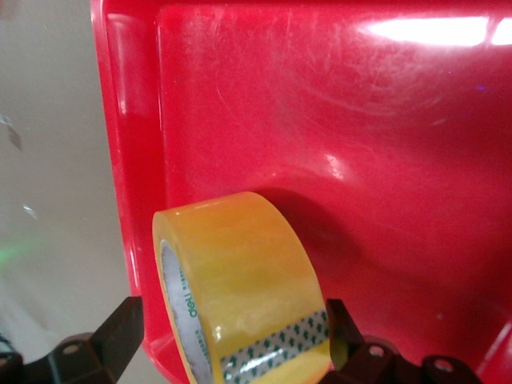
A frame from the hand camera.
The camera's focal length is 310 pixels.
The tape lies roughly 5 cm from the fingertips.
